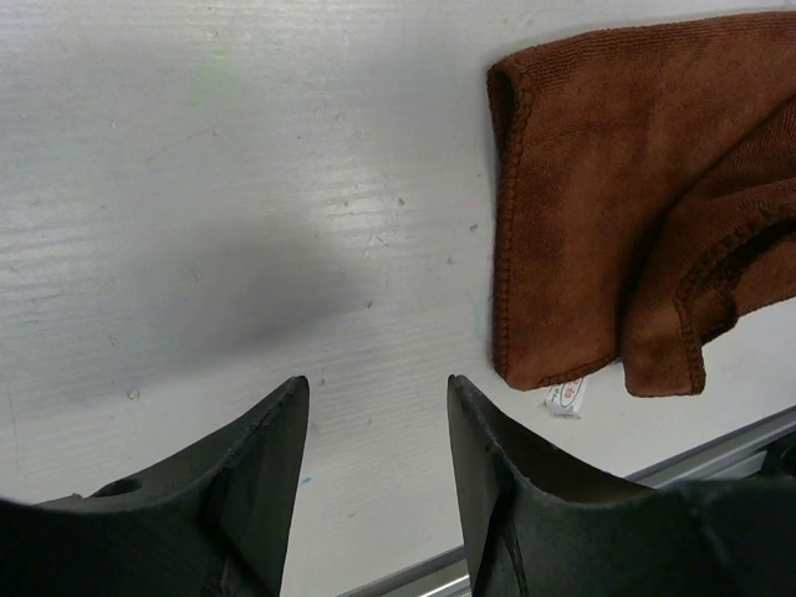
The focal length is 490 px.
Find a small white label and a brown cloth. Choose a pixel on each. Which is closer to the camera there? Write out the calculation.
Small white label: pixel (565, 397), depth ≈ 25.4 cm
Brown cloth: pixel (644, 137), depth ≈ 19.7 cm
Comparison: 19.7 < 25.4
Answer: brown cloth
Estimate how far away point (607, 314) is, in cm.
22.6
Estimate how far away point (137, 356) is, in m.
0.16
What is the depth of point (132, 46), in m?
0.12
